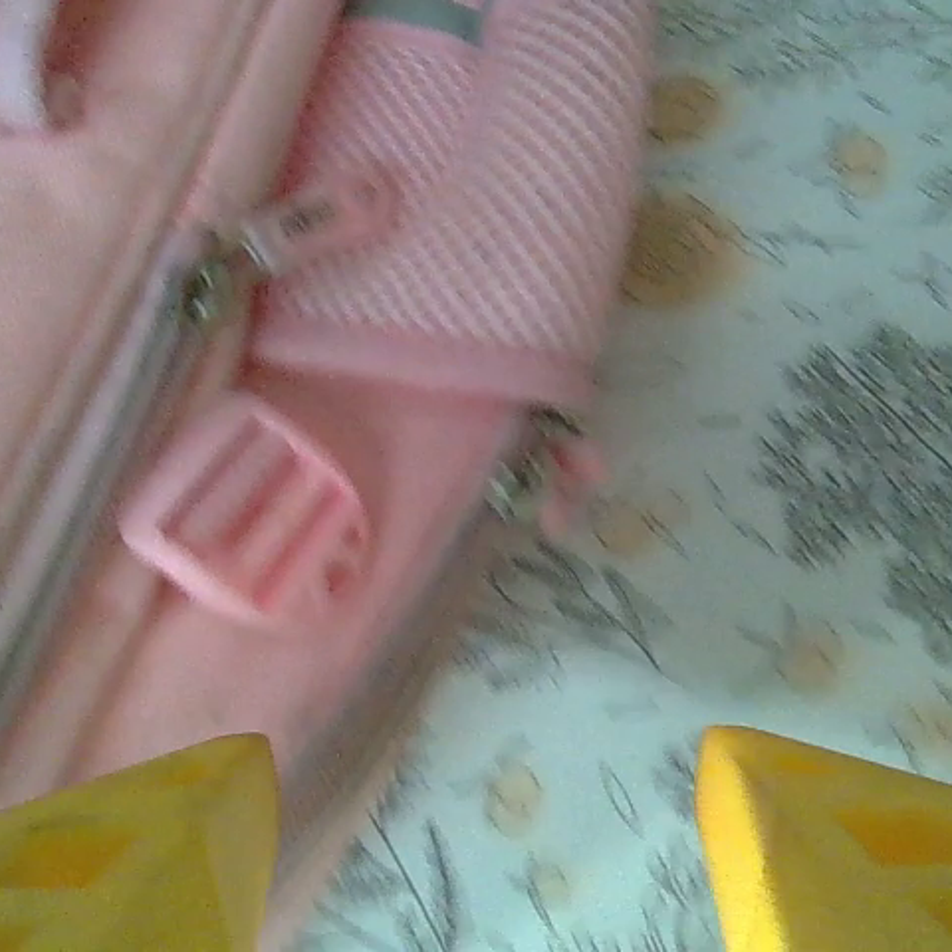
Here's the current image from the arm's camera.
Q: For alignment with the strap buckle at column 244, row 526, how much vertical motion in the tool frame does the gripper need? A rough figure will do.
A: up: 8 millimetres
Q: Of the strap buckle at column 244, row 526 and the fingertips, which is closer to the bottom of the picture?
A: the fingertips
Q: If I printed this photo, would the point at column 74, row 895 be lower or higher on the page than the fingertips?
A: lower
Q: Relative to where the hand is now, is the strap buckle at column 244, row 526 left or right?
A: left
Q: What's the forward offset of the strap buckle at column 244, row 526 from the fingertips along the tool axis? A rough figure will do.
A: 46 millimetres
